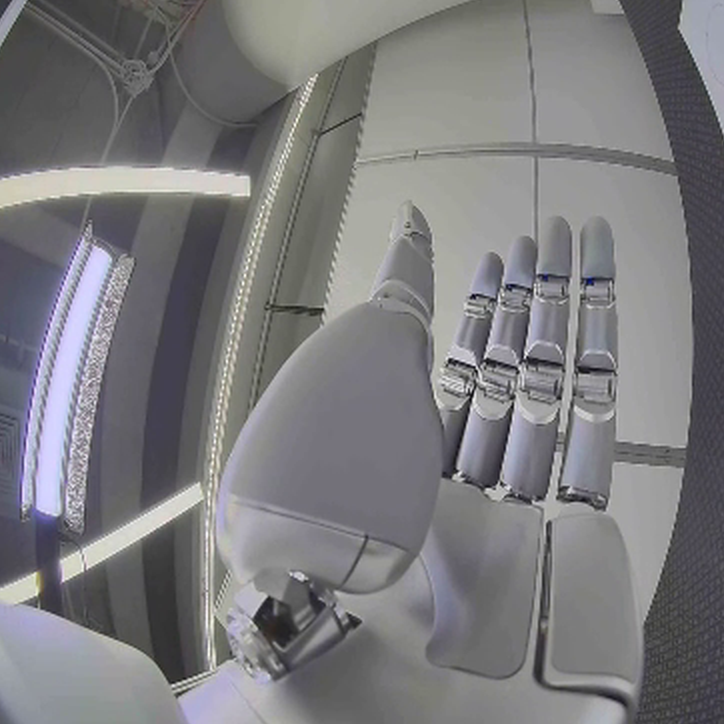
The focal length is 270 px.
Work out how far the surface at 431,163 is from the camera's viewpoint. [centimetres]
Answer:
101.7 centimetres
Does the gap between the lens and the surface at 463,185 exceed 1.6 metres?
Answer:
no
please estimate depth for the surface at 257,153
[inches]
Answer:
63.1 inches
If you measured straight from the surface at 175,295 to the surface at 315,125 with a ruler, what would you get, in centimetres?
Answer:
148.4 centimetres
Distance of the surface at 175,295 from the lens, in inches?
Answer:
59.8 inches
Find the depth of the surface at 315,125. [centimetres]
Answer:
185.4 centimetres
